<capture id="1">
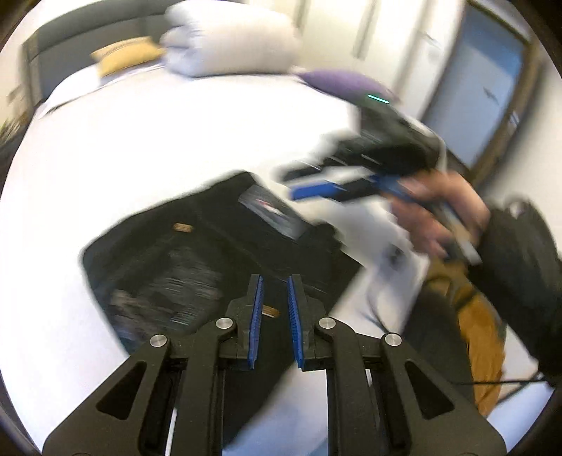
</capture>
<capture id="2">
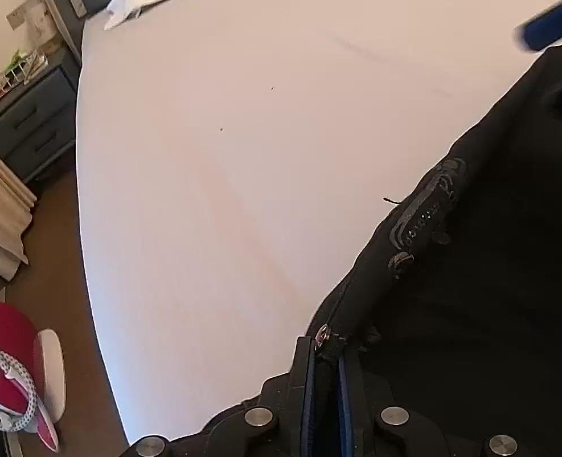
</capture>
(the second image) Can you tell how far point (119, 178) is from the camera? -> 31.9 cm
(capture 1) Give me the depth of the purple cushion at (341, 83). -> 75.3 cm
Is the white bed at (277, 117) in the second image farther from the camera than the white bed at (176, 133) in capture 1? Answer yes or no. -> no
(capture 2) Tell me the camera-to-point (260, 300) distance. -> 20.6 cm
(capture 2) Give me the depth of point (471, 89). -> 27.9 cm
